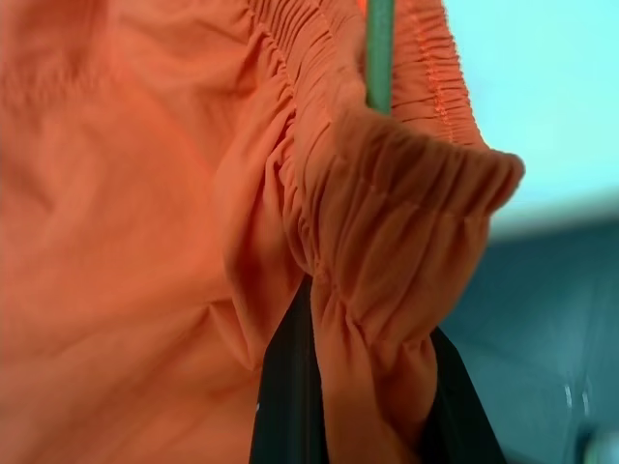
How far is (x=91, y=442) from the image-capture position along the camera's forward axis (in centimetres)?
9.9

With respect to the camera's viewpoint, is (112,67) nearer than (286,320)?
No

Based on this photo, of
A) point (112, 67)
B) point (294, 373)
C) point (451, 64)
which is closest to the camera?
point (294, 373)

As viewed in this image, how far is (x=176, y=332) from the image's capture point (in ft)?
0.328

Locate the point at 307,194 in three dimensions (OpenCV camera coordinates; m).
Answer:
(0.000, -0.007, 0.067)

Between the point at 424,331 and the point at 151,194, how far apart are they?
3.25 inches

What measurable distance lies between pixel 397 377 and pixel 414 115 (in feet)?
0.175

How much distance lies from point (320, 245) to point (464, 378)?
0.032 m

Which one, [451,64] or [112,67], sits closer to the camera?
[451,64]

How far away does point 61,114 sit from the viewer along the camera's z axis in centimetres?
11.8

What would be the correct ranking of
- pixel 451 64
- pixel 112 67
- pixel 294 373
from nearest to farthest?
1. pixel 294 373
2. pixel 451 64
3. pixel 112 67

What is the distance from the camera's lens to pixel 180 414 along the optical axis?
0.324 ft

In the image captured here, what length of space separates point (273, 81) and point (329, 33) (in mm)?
21

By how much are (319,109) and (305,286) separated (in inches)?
1.38

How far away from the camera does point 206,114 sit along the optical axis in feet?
0.361

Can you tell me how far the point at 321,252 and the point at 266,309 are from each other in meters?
0.032

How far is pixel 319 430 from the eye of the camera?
0.179 ft

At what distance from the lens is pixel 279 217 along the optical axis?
8.9cm

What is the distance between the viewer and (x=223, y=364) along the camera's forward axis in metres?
0.099

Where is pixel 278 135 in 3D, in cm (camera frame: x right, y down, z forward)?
(-0.6, -2.4, 9.3)

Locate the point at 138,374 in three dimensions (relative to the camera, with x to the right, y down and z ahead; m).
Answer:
(-0.043, 0.037, 0.098)

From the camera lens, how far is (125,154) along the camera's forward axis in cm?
11.2
